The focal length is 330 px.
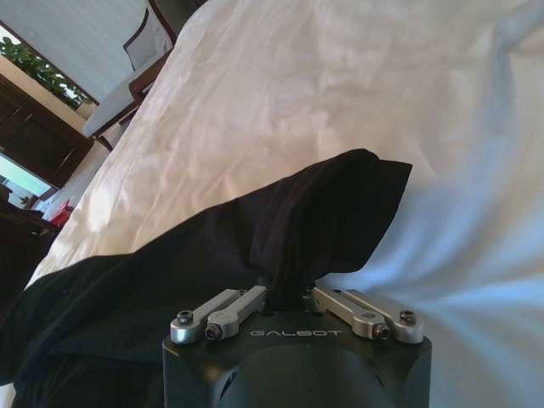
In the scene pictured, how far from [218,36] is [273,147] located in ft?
1.982

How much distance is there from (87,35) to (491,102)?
4.352 m

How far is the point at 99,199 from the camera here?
0.686m

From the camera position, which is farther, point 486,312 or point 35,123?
point 35,123

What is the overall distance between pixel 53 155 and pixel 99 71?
52.37 inches

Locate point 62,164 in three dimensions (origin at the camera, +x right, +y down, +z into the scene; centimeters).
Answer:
(-274.2, -55.7, 440.1)

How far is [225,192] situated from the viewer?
1.320 feet

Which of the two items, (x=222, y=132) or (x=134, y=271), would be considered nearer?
(x=134, y=271)

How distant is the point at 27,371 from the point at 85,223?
351 mm

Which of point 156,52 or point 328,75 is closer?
point 328,75

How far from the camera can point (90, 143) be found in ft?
15.674

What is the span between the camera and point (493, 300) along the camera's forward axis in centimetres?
17.6

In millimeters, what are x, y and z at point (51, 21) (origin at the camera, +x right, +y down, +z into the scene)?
(-2306, -1965, 3510)

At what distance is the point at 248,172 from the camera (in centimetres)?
40.0

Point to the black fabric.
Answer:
(280, 221)

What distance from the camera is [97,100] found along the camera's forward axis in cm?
422.3

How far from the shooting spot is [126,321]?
320mm

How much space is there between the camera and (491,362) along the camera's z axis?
16.4cm
